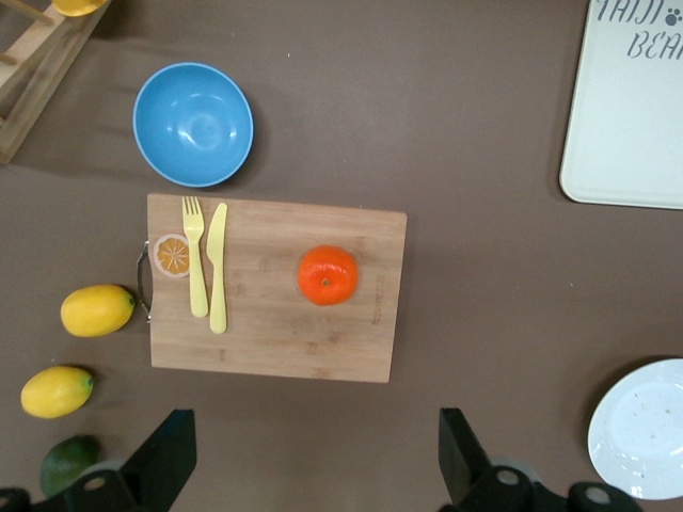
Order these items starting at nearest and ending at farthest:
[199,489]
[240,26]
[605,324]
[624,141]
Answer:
[240,26]
[624,141]
[605,324]
[199,489]

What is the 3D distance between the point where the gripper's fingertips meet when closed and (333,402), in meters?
0.454

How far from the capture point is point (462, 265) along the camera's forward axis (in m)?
0.558

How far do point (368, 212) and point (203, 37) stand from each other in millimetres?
291

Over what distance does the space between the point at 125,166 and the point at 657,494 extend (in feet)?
2.924

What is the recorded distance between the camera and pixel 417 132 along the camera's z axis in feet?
1.713

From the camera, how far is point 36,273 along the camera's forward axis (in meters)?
0.549

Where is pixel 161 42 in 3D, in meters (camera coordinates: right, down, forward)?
(-0.221, -0.264, 0.495)

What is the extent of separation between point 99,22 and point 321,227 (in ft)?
1.178

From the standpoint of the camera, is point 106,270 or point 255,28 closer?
point 255,28

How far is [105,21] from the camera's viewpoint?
0.488 metres

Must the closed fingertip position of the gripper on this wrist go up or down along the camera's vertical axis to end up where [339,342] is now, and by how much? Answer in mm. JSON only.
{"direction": "down", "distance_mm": 50}

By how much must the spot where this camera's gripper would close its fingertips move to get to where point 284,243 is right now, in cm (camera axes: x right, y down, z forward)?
(-6.8, -8.4, 37.2)

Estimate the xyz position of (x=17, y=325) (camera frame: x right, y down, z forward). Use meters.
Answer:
(-0.451, 0.090, 0.564)

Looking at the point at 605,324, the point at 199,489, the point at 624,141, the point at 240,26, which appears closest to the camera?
the point at 240,26

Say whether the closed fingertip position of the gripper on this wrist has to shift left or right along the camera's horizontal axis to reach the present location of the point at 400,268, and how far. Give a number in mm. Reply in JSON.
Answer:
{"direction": "right", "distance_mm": 84}

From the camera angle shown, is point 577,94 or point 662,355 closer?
point 577,94

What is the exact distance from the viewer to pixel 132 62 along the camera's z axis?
0.498 m

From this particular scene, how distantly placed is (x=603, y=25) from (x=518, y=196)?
225mm

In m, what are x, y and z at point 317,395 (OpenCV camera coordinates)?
(-0.039, 0.193, 0.592)

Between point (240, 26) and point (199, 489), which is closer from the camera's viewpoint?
point (240, 26)

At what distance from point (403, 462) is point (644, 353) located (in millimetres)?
382

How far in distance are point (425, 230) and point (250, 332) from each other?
0.271m

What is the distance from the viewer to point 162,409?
0.593 m

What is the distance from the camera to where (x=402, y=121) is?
51.9cm

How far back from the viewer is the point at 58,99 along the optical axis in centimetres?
50.5

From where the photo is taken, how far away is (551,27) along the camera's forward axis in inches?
19.65
